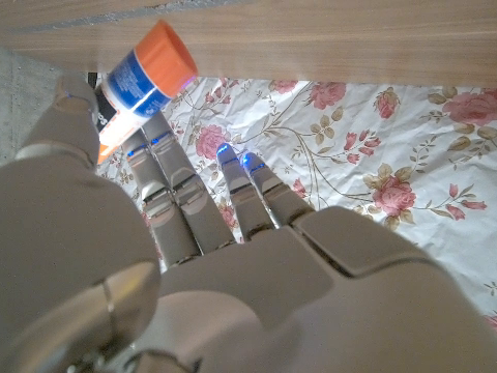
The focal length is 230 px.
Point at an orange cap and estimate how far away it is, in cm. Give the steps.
Location: (162, 52)
Edges: (147, 73), (183, 45)
Span in the image = √((183 - 147)² + (73 - 45)²) = 46 px
Real span ≈ 1.9 cm
Depth = focal length × real span / span in the image = 230 × 1.9 / 46 = 9.5 cm
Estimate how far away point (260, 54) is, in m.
0.375
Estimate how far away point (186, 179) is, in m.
0.123
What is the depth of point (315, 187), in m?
0.445
